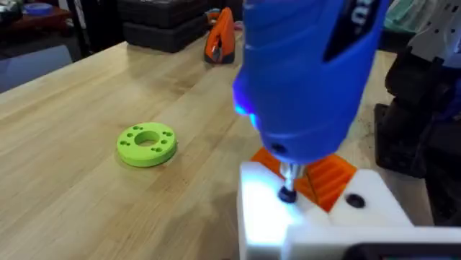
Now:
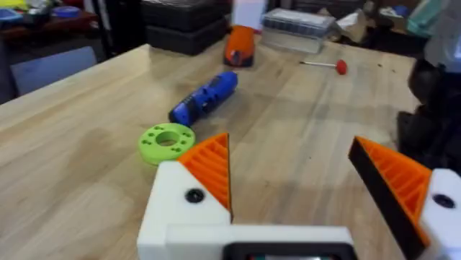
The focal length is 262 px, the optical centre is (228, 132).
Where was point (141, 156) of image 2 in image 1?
[120, 158]
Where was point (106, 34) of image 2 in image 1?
[82, 32]
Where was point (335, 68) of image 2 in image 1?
hidden
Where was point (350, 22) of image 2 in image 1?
hidden
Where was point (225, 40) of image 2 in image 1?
[206, 37]
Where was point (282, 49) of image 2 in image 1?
hidden
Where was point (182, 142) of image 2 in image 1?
[162, 142]
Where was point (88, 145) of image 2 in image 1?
[63, 148]
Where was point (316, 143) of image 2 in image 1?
hidden
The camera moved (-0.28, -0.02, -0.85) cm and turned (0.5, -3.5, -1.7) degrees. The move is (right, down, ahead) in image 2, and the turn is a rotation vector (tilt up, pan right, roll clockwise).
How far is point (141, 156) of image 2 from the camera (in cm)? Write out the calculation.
In image 1: (120, 158)
Lens distortion: small
With the camera's turn undone = (120, 158) rotated by (-0.5, 3.5, 1.7) degrees = (137, 157)
Parallax in x = 137 − 141 = -4 px, too small to triangulate
Depth ≈ 41.3 cm
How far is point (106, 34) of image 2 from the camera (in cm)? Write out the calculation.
In image 1: (82, 32)
Lens distortion: small
With the camera's turn undone = (82, 32) rotated by (-0.5, 3.5, 1.7) degrees = (106, 34)
Parallax in x = 106 − 106 = 0 px, too small to triangulate
Depth ≈ 235.2 cm
